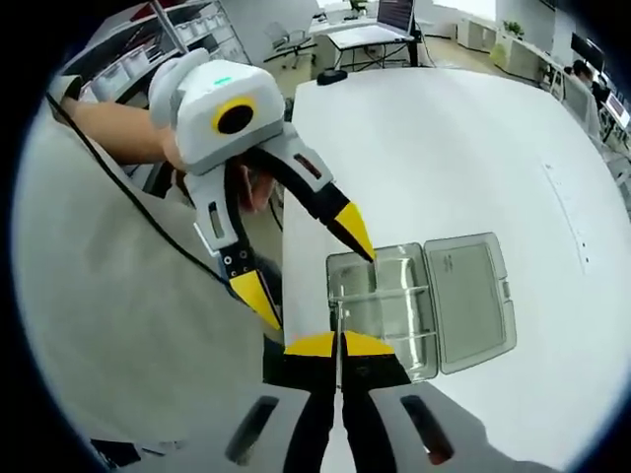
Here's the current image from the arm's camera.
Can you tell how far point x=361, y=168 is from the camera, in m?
0.349m
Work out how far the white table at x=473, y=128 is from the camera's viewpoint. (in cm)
33.6cm
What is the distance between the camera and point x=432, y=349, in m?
0.196m
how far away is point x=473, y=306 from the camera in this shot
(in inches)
8.4in
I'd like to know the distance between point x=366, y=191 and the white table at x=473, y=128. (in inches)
12.3in
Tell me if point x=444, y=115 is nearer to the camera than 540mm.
yes
